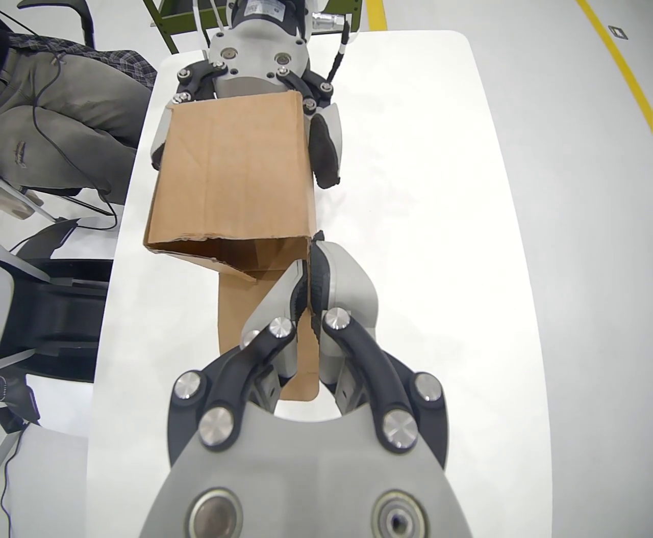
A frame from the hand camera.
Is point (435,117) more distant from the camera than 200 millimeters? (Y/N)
Y.

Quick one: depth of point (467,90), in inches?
15.3 inches.

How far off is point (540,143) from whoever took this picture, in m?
1.055 meters.

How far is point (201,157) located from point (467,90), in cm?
47.7 centimeters.

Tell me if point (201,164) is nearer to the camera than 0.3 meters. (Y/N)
Y.

